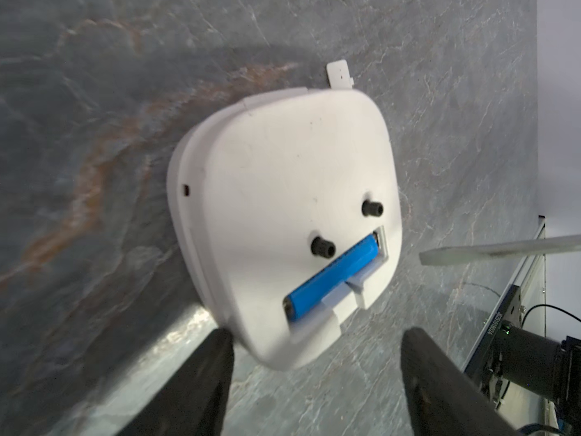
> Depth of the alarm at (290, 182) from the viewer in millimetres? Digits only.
92
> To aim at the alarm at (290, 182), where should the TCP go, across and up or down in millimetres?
left by 7, up by 47
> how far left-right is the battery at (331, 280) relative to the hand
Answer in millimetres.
right by 7
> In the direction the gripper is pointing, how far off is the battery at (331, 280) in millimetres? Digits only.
20
